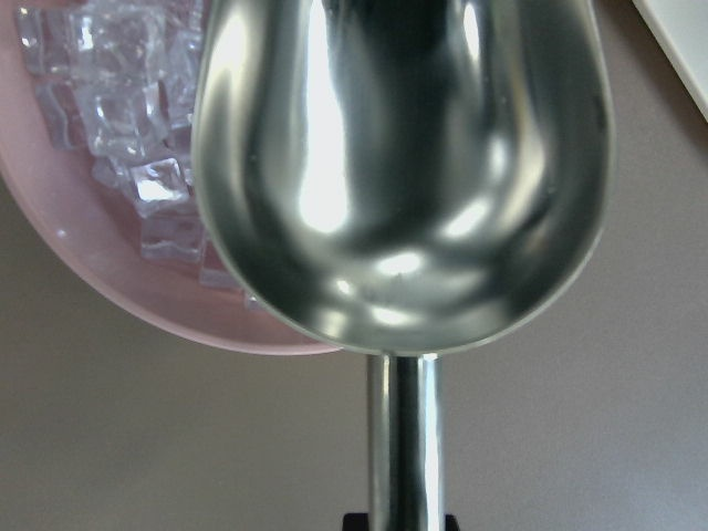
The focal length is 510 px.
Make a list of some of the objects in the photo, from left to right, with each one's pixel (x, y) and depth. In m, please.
1. clear ice cube: [43, 33], 0.179 m
2. clear ice cube: [56, 101], 0.182 m
3. pink bowl: [91, 228], 0.183 m
4. clear ice cube: [105, 170], 0.190 m
5. clear ice cube: [153, 187], 0.192 m
6. clear ice cube: [164, 237], 0.199 m
7. clear ice cube: [212, 273], 0.205 m

